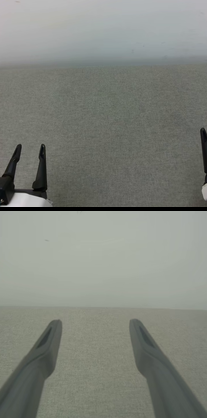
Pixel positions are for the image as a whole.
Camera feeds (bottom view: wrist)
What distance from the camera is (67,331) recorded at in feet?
1.155

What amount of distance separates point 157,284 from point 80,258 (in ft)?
0.975

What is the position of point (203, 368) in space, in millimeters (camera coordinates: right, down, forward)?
(167, 91, 284)

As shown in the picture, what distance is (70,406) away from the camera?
21.3 centimetres

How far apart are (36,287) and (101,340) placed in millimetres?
388

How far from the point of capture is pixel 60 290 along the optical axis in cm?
61.6

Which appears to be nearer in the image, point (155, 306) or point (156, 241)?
point (156, 241)

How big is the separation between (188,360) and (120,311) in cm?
21.9

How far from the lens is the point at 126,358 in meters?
0.292

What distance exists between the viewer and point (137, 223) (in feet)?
1.779

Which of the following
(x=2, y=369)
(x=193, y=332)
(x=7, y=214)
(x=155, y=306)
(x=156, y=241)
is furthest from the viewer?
(x=155, y=306)

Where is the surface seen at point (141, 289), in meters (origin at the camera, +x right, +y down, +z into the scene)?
(0.145, -0.095, 0.646)

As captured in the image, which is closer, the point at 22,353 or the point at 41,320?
the point at 22,353

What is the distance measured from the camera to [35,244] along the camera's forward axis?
1.770 ft

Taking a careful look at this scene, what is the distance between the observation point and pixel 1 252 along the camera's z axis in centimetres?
54.0

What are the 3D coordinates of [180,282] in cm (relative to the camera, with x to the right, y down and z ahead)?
(29.1, -12.3, 64.9)

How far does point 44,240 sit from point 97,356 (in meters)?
0.432

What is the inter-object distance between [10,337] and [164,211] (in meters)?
0.569

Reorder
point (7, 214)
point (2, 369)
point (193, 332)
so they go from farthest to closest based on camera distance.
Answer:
point (7, 214)
point (193, 332)
point (2, 369)

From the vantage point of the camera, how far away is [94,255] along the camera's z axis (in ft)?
1.883

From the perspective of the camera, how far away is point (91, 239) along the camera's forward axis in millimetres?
550

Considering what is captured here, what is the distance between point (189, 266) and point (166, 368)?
0.659 meters
